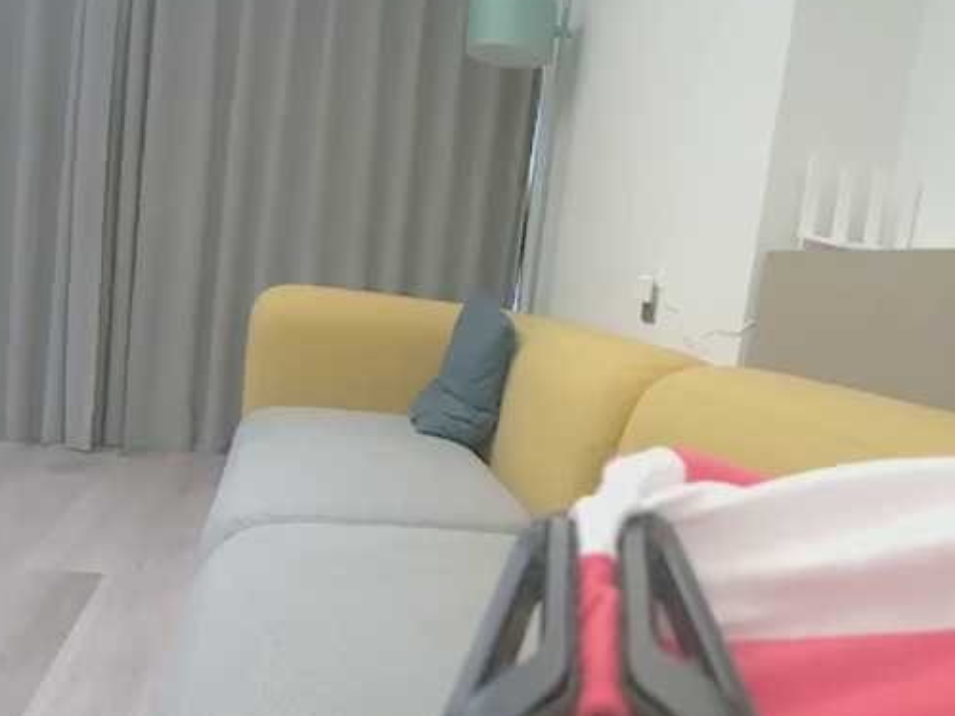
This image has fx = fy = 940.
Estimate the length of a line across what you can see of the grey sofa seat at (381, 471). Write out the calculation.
True size ≈ 53.9 cm
Opposite edges: (223, 479), (485, 466)
Size in the image = sqrt((485 - 223)^2 + (479 - 466)^2) = 262 px
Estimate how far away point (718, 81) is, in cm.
200.8
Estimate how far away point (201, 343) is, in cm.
333.8
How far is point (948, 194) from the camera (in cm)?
168.3
